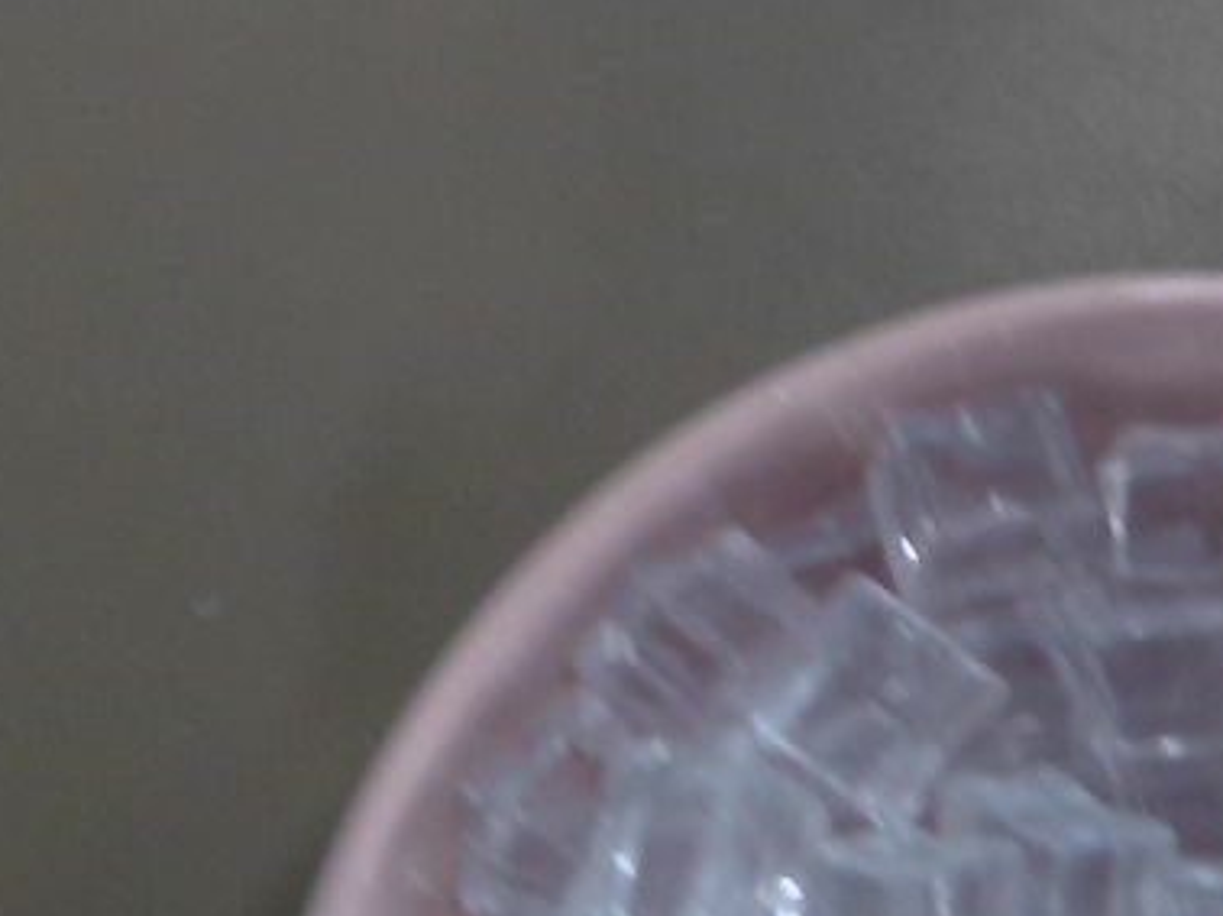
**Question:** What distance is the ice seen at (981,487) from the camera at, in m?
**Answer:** 0.196

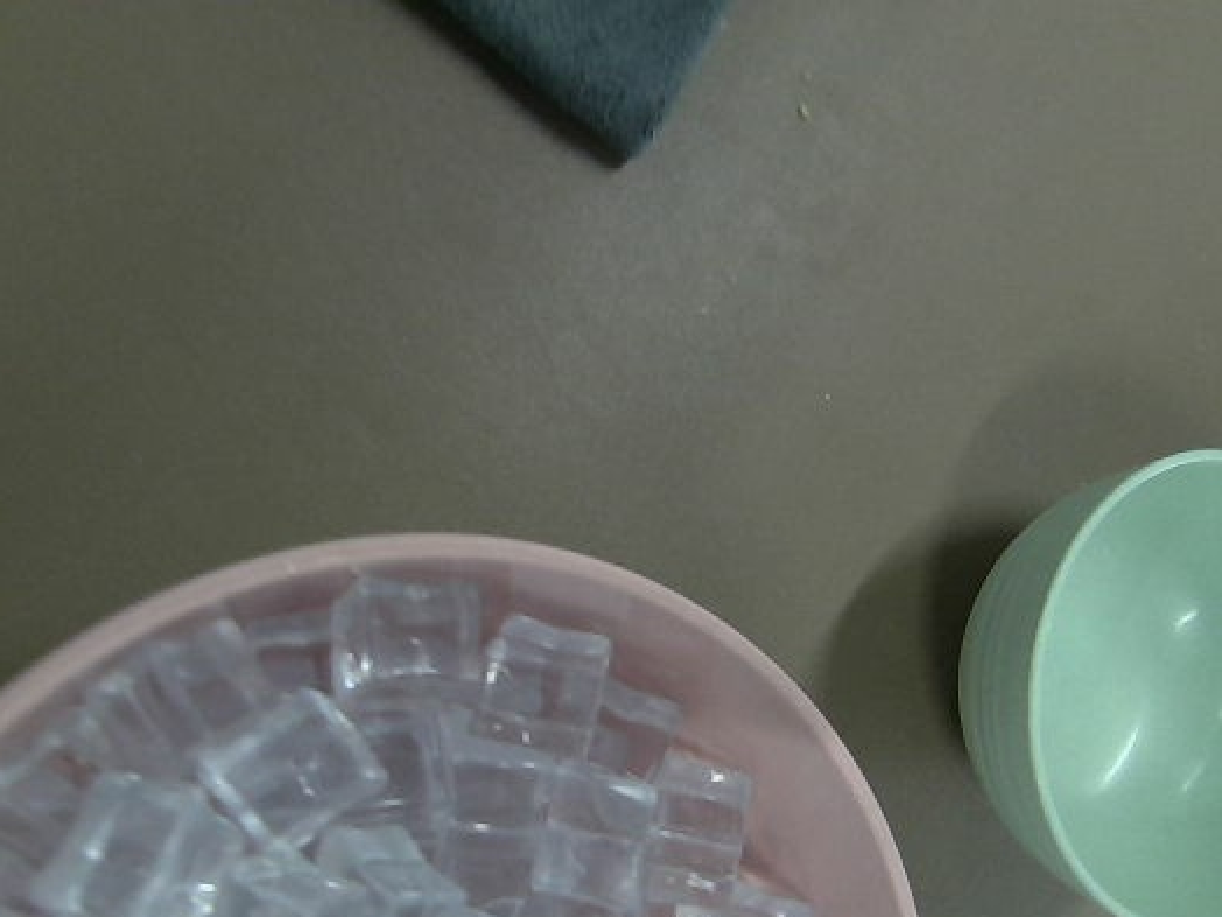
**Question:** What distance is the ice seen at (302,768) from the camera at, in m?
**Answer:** 0.194

